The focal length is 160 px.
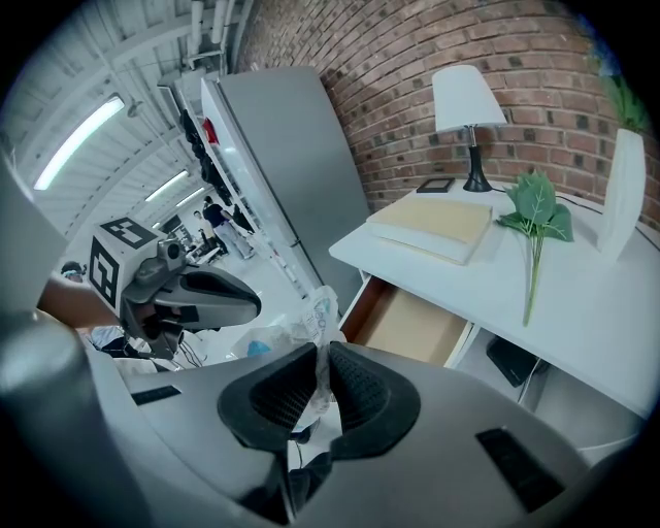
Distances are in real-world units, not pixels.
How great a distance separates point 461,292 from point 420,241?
11.7cm

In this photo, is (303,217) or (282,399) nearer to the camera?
(282,399)

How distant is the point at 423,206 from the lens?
306 mm

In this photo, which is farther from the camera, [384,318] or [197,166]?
[197,166]

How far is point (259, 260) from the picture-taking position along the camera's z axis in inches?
105.08

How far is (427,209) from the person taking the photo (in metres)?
0.29

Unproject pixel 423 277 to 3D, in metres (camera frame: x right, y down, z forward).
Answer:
(0.151, 0.019, 0.224)

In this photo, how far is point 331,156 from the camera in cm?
69.3

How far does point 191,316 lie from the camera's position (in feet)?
0.38

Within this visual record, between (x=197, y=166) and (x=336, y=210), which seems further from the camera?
(x=197, y=166)

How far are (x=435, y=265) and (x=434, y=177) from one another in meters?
0.60

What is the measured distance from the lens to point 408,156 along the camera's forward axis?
591 millimetres

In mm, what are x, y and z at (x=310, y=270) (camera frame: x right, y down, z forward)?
(-88, 26, 805)

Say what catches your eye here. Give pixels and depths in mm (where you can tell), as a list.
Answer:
- open drawer (413,326): 398 mm
- table (578,309)

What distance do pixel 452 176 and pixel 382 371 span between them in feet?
2.57

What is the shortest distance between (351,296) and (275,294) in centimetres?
101.0

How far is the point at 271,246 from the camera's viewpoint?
117.2cm

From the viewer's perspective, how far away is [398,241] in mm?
310
